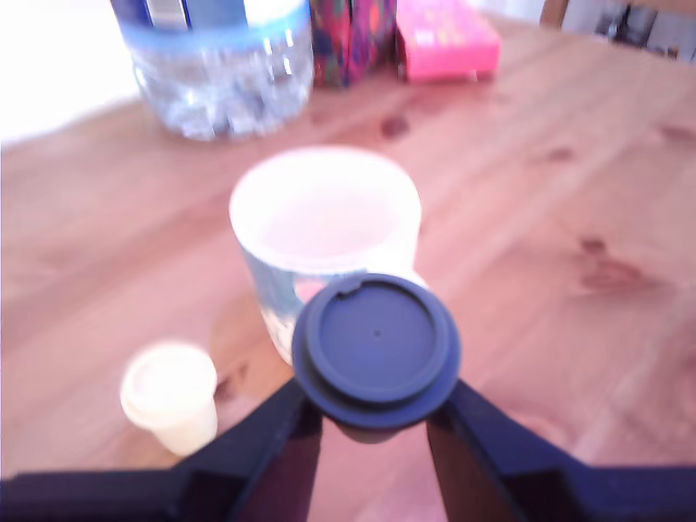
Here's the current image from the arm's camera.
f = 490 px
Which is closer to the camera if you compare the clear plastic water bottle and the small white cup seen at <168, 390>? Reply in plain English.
Pretty sure it's the small white cup.
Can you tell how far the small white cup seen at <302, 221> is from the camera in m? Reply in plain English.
The small white cup seen at <302, 221> sits about 0.255m away.
